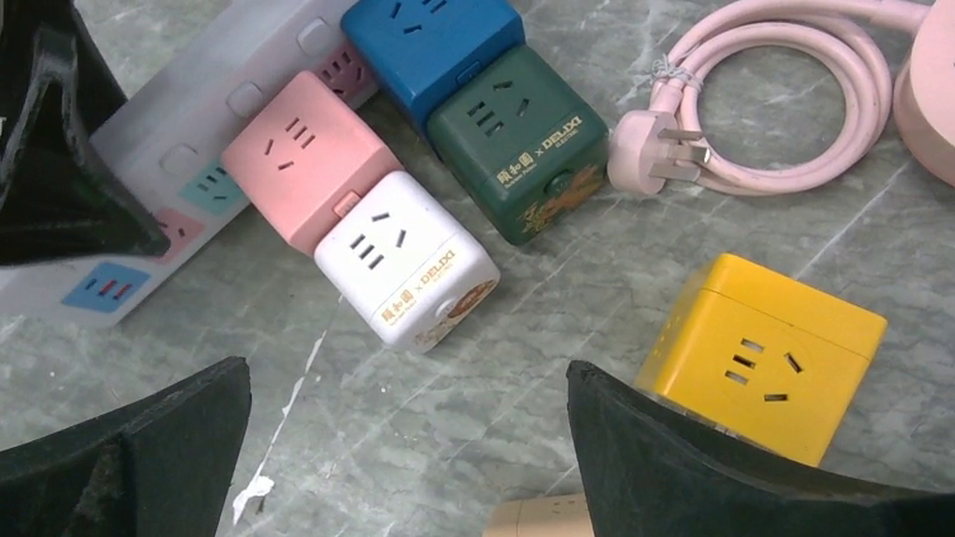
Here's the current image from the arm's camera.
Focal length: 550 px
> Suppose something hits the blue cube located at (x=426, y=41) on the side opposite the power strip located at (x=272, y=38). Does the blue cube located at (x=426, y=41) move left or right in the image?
left
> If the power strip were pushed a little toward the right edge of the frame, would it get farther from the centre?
no
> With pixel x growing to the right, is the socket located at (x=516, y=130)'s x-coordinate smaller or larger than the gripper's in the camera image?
larger
